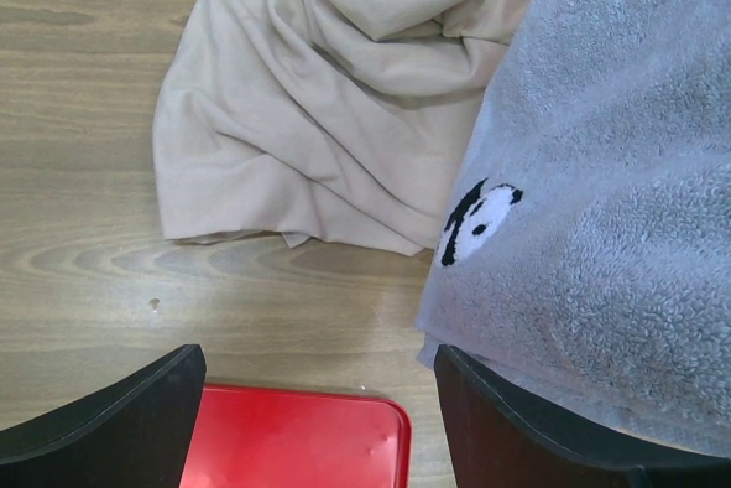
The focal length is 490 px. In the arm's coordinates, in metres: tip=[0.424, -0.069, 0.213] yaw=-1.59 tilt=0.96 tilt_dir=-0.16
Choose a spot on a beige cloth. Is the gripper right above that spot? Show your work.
Beige cloth: pixel (317, 112)
Where the gripper would land: (274, 341)
Offset right in the image ≈ 0.024 m
Offset up in the image ≈ 0.150 m
Image right, in the arm's axes = (cos(yaw), sin(yaw)) = (cos(-1.59), sin(-1.59)) = (-0.019, -1.000)
Image up, in the arm's axes = (-sin(yaw), cos(yaw)) = (1.000, -0.019)
Move = offset right × image right + offset up × image up = 0.024 × (-0.019, -1.000) + 0.150 × (1.000, -0.019) = (0.150, -0.027) m
Target = tip + move = (0.424, -0.069) + (0.150, -0.027) = (0.574, -0.096) m
Length of the move = √(0.150² + (-0.027)²) = 0.152 m
Lined up (within 0.02 m)? 0.152 ≥ 0.02, so no
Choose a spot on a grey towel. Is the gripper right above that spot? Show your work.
Grey towel: pixel (580, 275)
Where the gripper would land: (274, 341)
Offset right in the image ≈ 0.063 m
Offset up in the image ≈ 0.021 m
Image right, in the arm's axes = (cos(yaw), sin(yaw)) = (cos(-1.59), sin(-1.59)) = (-0.019, -1.000)
Image up, in the arm's axes = (-sin(yaw), cos(yaw)) = (1.000, -0.019)
Move = offset right × image right + offset up × image up = 0.063 × (-0.019, -1.000) + 0.021 × (1.000, -0.019) = (0.020, -0.063) m
Target = tip + move = (0.424, -0.069) + (0.020, -0.063) = (0.444, -0.132) m
Length of the move = √(0.020² + (-0.063)²) = 0.066 m
Lined up (within 0.02 m)? 0.066 ≥ 0.02, so no
